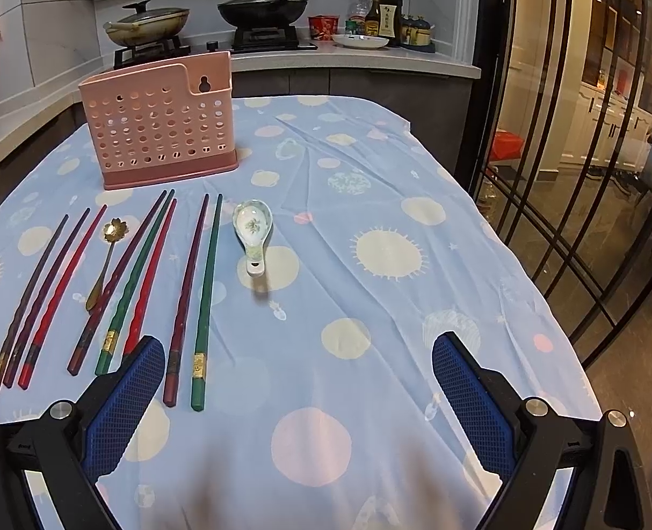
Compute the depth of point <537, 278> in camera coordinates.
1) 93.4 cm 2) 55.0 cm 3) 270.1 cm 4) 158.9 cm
1

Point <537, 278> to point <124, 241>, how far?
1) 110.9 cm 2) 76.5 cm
1

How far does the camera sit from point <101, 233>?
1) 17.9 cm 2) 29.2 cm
2

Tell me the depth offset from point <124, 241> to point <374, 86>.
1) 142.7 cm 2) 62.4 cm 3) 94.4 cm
2

